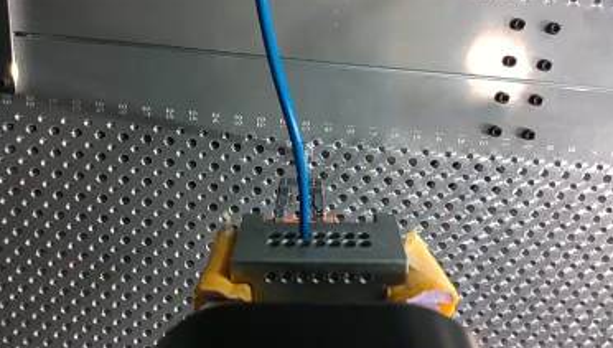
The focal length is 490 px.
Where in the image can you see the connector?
[320,248]

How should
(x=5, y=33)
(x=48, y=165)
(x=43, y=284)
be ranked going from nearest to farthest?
(x=5, y=33), (x=48, y=165), (x=43, y=284)

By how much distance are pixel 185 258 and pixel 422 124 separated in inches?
10.04

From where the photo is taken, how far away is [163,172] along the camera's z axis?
45.2 centimetres

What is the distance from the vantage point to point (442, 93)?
16.97 inches

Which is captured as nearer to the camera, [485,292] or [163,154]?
[163,154]

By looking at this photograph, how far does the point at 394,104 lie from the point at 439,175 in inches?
3.10

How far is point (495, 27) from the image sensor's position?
41.5cm

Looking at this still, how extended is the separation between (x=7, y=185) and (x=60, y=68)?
122 mm

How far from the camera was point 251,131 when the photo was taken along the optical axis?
0.441m

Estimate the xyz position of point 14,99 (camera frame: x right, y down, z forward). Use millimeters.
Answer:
(-252, -64, 432)

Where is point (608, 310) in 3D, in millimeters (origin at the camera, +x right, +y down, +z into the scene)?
(304, 138, 496)

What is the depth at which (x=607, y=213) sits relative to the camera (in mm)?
464

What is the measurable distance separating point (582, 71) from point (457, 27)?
4.58 inches

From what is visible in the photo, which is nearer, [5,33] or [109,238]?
[5,33]

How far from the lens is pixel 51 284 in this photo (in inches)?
19.19

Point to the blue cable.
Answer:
(279, 75)

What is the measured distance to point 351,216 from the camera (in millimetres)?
466

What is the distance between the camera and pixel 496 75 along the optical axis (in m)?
0.426
